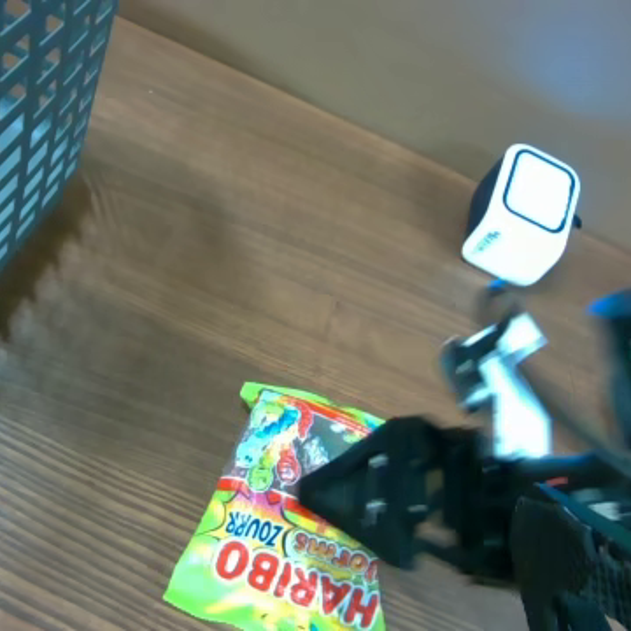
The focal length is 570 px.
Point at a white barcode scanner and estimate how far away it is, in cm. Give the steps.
Position in the image: (524, 198)
Edges: (493, 275), (551, 157)
Apparent size = √((551 - 493)² + (275 - 157)²) = 131 px
Actual size ≈ 13.9 cm
Depth = focal length × actual size / apparent size = 570 × 13.9 / 131 = 60.5 cm
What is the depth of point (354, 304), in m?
0.530
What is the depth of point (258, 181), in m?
0.586
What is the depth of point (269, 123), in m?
0.646
